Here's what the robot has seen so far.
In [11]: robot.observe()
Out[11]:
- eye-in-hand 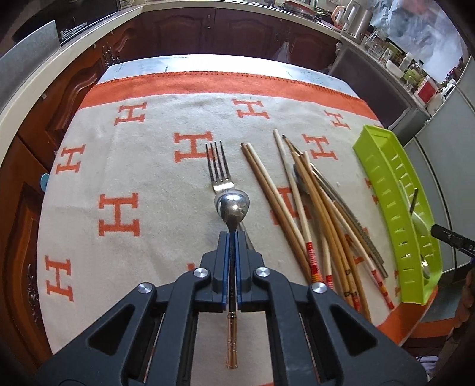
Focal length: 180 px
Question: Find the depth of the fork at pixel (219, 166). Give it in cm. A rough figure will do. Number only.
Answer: 20

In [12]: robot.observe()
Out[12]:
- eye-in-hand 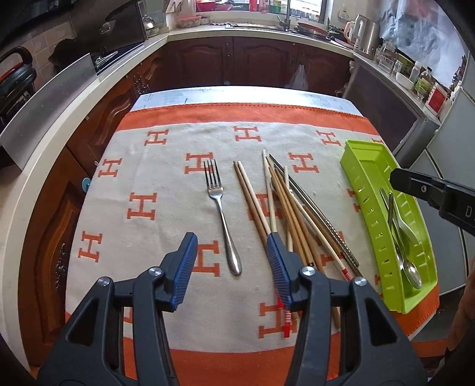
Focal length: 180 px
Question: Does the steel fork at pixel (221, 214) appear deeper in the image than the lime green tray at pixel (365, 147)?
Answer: No.

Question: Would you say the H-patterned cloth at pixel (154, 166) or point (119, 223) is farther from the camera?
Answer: H-patterned cloth at pixel (154, 166)

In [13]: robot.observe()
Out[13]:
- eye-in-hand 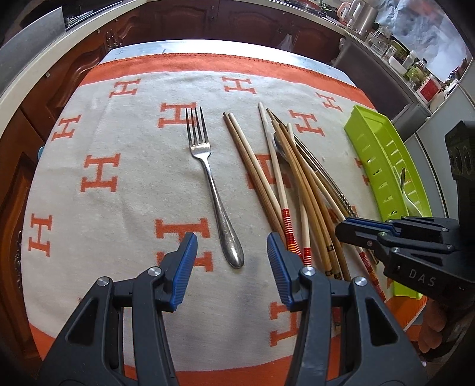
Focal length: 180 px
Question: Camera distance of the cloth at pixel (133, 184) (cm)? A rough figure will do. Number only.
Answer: 16

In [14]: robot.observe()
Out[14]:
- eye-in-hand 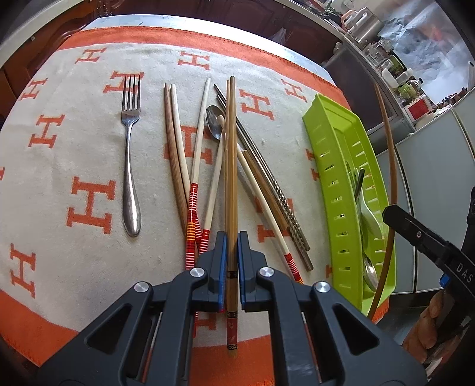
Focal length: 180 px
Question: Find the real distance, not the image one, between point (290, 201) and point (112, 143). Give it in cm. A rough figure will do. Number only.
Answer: 19

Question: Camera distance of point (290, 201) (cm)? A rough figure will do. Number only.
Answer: 19

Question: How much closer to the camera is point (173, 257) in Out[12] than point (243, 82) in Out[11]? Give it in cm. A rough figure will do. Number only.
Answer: 20

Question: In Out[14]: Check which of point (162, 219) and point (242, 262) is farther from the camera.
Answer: point (162, 219)

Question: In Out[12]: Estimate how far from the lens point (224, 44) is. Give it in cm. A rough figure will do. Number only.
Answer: 75

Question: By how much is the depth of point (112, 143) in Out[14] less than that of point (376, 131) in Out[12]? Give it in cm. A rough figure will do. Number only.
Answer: 24

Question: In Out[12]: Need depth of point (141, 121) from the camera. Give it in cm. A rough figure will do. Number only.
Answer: 36

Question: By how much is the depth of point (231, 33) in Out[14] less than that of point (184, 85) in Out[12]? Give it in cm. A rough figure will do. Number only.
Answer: 64

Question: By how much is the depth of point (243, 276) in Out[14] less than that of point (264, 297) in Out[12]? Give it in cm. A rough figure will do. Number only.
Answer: 10

